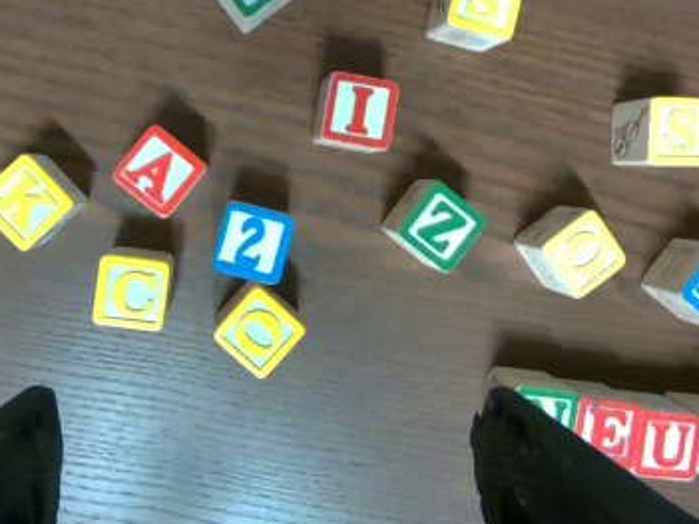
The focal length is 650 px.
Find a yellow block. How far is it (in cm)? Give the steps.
Pixel: (261, 331)
Endpoints: (229, 304), (287, 353)
Apparent size = sqrt((287 - 229)^2 + (353 - 304)^2) = 76 px
Actual size ≈ 3.3 cm
Depth = focal length * actual size / apparent size = 650 * 3.3 / 76 = 28.2 cm
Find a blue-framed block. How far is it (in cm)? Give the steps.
Pixel: (243, 267)
Endpoints: (245, 279), (262, 208)
Apparent size = sqrt((262 - 245)^2 + (279 - 208)^2) = 73 px
Actual size ≈ 3.1 cm
Depth = focal length * actual size / apparent size = 650 * 3.1 / 73 = 27.6 cm
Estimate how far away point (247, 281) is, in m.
0.295
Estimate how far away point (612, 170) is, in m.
0.316
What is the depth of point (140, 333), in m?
0.305
